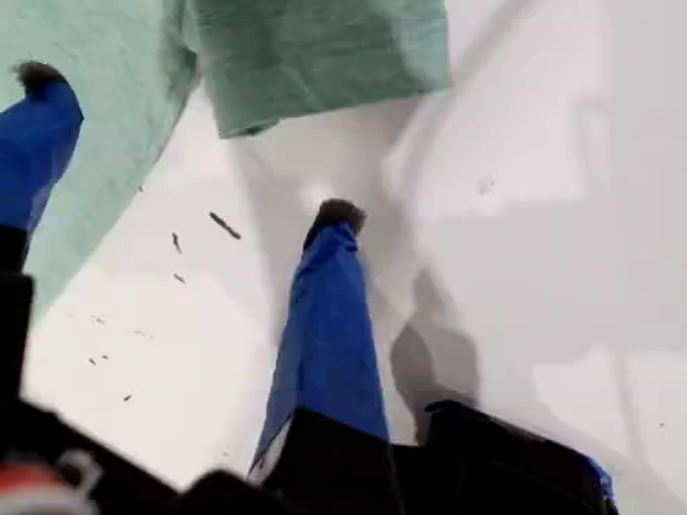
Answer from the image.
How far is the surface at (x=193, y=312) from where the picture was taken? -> 27.9 cm
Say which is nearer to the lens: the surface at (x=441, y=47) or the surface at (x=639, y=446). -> The surface at (x=441, y=47)
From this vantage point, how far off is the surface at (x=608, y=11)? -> 17.4 cm
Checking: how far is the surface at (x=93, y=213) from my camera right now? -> 26.5 cm
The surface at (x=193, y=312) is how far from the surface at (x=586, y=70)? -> 17.6 cm
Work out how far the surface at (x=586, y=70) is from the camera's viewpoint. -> 18.2 cm
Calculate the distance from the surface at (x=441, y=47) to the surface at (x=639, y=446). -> 15.4 cm
